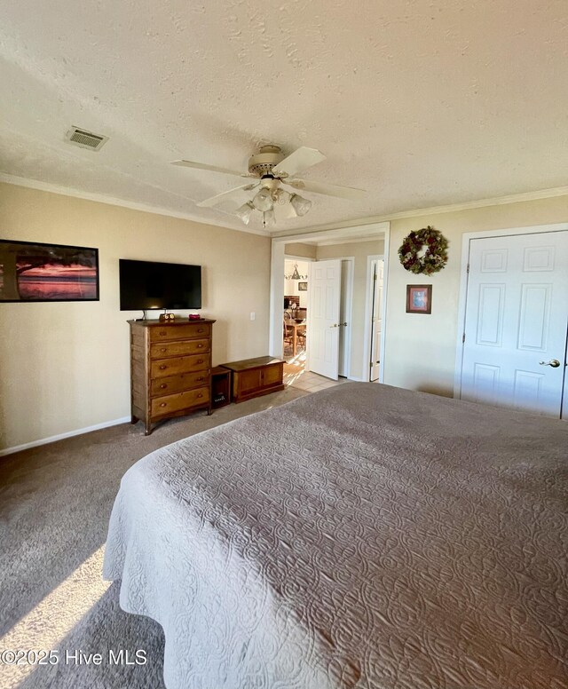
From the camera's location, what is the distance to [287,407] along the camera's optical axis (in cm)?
217

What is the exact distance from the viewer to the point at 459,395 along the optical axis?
11.1ft

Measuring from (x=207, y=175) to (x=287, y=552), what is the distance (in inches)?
102

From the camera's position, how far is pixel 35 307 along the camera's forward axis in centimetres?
300

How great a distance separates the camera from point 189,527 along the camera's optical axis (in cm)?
108

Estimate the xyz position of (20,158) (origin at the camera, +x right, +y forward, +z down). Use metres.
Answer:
(-1.93, 2.41, -1.36)

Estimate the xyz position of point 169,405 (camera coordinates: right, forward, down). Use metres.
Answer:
(-1.24, 3.57, 0.66)

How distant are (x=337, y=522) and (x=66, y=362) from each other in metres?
3.19

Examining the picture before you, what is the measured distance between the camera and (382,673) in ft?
2.15

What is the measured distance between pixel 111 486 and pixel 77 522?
0.41 meters

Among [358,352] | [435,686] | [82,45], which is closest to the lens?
[435,686]

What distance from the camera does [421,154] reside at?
2.17m

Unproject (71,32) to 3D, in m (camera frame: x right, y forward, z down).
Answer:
(-0.79, 1.23, -1.16)

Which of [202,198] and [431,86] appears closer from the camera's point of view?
[431,86]

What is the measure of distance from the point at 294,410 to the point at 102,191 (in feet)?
9.24

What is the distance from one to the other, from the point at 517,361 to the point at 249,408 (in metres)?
2.95

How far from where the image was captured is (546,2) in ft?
3.46

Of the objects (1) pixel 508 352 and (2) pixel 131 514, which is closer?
(2) pixel 131 514

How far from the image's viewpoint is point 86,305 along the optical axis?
331 cm

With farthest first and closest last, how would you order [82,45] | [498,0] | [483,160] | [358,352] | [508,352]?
[358,352] > [508,352] > [483,160] > [82,45] > [498,0]

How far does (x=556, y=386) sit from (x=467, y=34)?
9.17 ft

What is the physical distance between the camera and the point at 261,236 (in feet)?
16.4

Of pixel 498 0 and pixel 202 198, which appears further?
pixel 202 198
